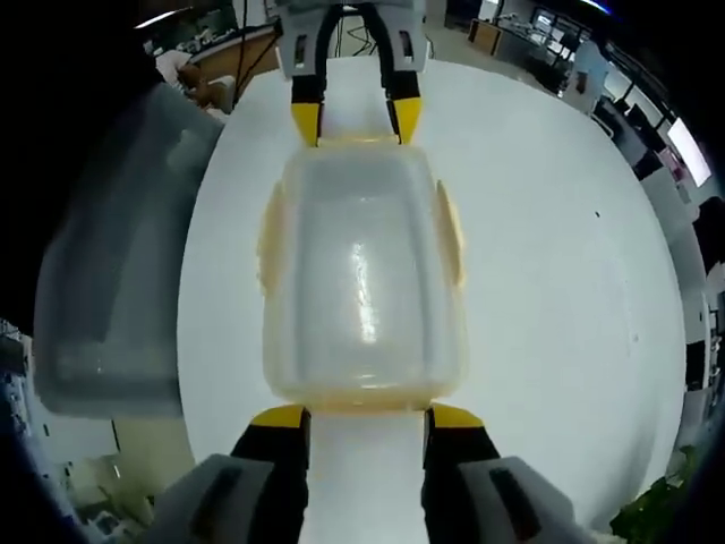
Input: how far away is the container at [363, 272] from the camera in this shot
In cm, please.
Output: 17.8 centimetres
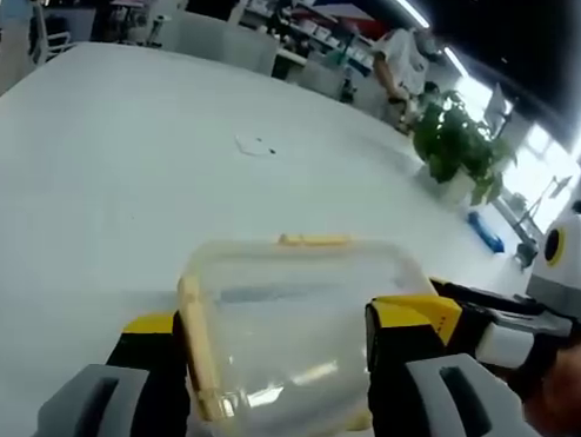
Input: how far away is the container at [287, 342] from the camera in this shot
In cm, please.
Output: 16.4 centimetres
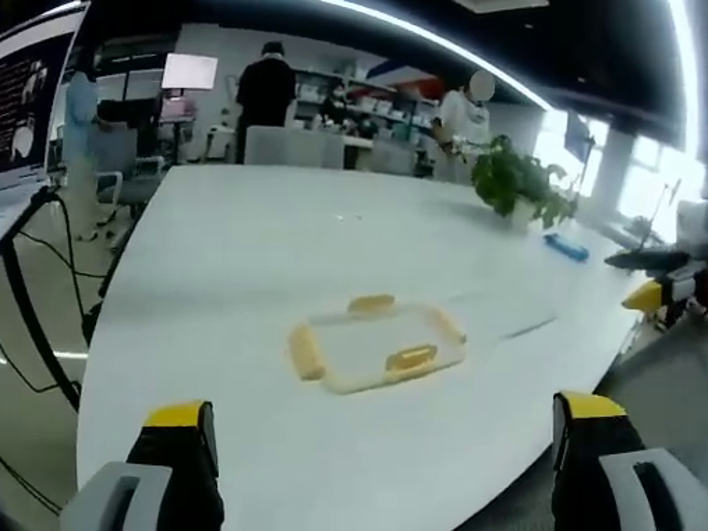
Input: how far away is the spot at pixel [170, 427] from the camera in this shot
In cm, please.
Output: 7.6 centimetres
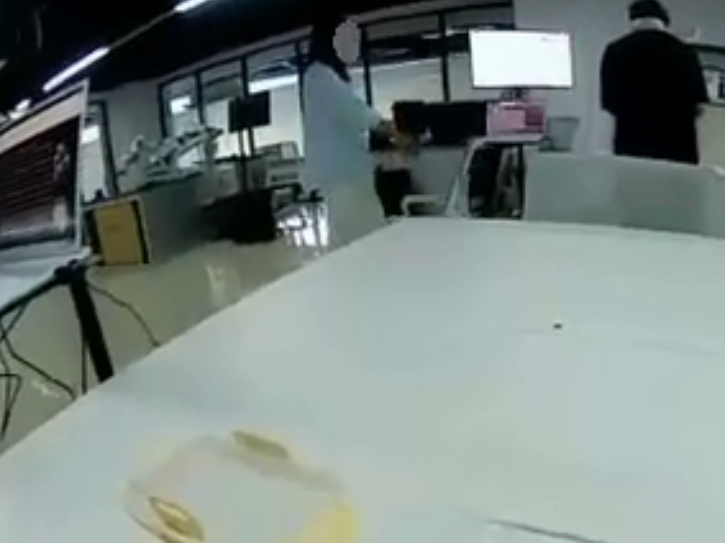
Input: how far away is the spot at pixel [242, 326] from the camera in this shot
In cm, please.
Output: 74.7 centimetres
